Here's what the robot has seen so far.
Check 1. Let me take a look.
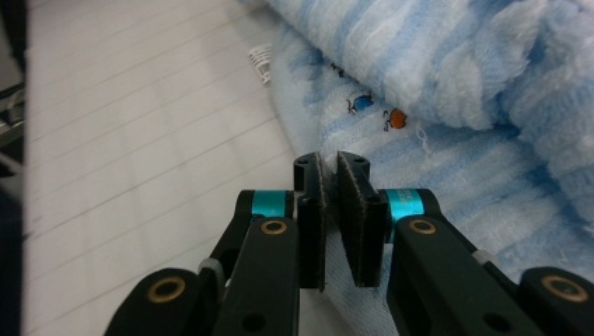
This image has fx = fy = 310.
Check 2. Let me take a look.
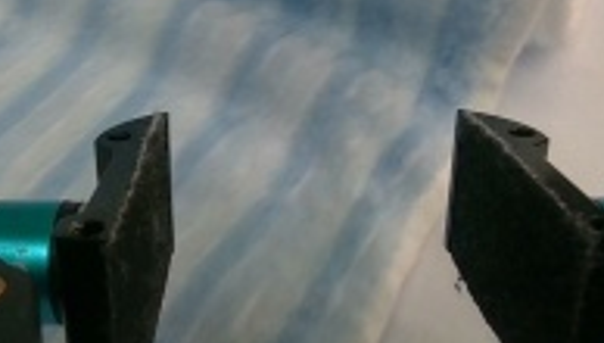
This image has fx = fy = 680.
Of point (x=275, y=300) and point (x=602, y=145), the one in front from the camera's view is point (x=275, y=300).
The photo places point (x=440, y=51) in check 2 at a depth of 16 centimeters.
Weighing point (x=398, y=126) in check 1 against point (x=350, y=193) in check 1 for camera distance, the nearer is point (x=350, y=193) in check 1.
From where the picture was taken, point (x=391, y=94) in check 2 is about 15 centimeters away.
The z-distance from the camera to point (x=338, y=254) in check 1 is 9 centimeters.
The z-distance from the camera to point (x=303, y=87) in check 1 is 14 centimeters.
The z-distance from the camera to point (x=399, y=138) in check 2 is 15 centimeters.
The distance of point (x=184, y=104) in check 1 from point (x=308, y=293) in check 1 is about 11 centimeters.
